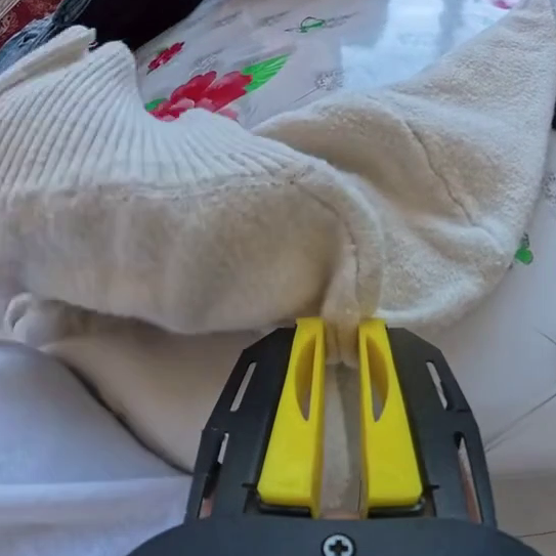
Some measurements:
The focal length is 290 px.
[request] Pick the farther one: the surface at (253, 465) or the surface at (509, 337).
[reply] The surface at (509, 337)
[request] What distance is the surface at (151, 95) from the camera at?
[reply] Around 362 millimeters
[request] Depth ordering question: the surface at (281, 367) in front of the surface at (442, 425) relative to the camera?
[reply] No
